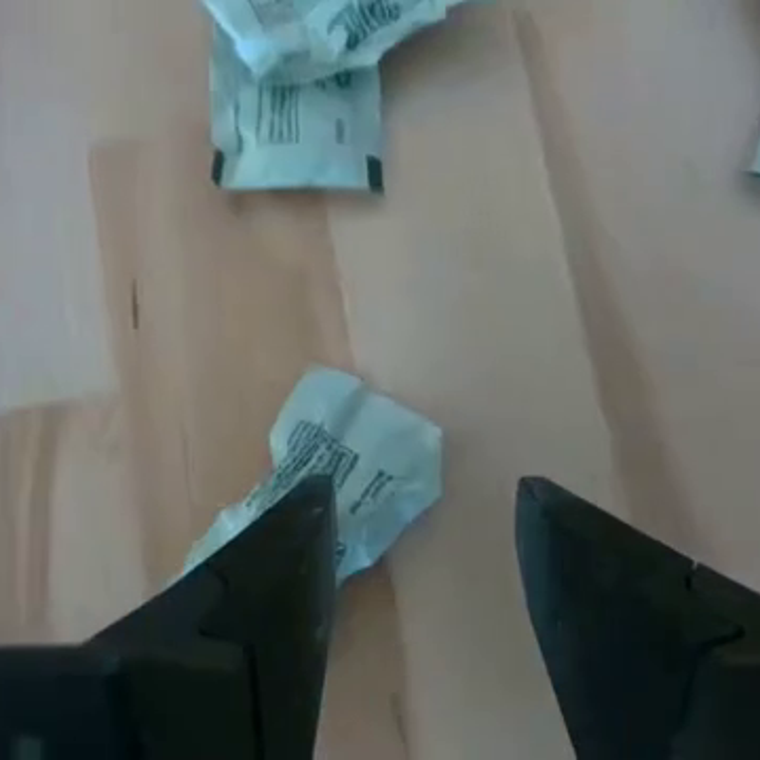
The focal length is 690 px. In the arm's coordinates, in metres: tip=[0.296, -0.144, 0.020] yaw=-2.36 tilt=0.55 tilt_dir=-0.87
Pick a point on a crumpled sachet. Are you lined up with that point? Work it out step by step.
Crumpled sachet: at (381, 459)
Spot straight below the gripper: (423, 506)
Error right in the picture ~ -0.008 m
Error up in the picture ~ 0.008 m
Picture right, in the arm's axes = (cos(yaw), sin(yaw)) = (cos(-2.36), sin(-2.36)) = (-0.710, -0.704)
Picture up, in the arm's axes = (-sin(yaw), cos(yaw)) = (0.704, -0.710)
Move = error right * picture right + error up * picture up = -0.008 * (-0.710, -0.704) + 0.008 * (0.704, -0.710) = (0.011, 0.000) m
New position = tip + move = (0.296, -0.144) + (0.011, 0.000) = (0.307, -0.144) m
Distance to move = sqrt(0.011**2 + 0.000**2) = 0.011 m
Lined up (within 0.02 m)? 0.011 < 0.02, so yes
